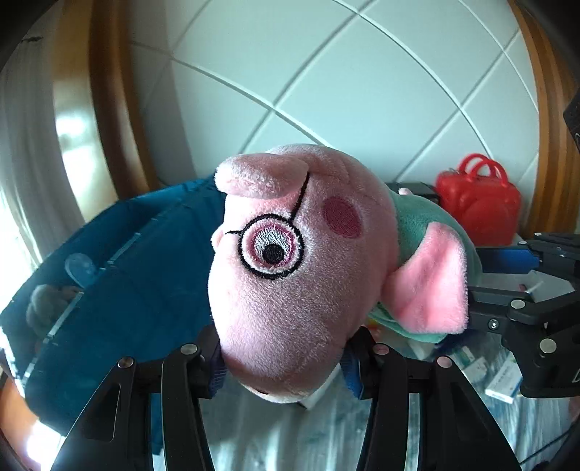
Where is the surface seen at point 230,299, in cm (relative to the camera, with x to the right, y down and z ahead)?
(-2.1, 2.0, 8.1)

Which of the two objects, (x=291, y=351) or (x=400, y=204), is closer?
(x=291, y=351)

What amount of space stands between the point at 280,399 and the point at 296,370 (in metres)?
0.018

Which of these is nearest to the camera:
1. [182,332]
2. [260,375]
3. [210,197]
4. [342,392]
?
[260,375]

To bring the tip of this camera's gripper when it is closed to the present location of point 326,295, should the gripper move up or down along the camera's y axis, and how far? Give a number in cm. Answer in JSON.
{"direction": "up", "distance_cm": 1.7}

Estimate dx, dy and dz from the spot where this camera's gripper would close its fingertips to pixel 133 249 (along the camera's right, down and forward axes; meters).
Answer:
(-0.186, -0.032, 0.098)

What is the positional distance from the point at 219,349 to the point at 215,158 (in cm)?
68.1

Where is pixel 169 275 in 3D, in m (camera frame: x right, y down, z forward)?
(-0.159, 0.038, 0.274)

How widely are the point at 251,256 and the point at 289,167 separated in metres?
0.037

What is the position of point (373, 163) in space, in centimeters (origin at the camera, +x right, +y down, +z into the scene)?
(26.3, -25.1, 60.0)

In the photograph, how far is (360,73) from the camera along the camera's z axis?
45.6 centimetres

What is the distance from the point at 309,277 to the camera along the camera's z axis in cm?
7.9

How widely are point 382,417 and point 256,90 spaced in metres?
0.697

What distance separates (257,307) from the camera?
0.252 ft

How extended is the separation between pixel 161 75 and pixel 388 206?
815mm

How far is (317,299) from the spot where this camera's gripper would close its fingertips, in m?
0.057

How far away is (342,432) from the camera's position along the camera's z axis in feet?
0.830

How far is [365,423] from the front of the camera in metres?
0.256

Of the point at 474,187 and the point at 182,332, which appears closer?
the point at 182,332

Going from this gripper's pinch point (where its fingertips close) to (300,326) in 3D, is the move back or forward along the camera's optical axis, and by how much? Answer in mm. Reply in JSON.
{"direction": "back", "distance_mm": 56}

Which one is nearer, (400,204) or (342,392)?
(400,204)

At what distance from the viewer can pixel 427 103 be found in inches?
18.23

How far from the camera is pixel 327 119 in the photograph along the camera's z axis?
1.803 ft

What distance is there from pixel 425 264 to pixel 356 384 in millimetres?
58

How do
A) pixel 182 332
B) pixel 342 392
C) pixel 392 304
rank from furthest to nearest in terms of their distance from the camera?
pixel 342 392 > pixel 182 332 > pixel 392 304

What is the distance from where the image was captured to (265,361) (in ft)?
0.237

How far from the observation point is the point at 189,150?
63.7 centimetres
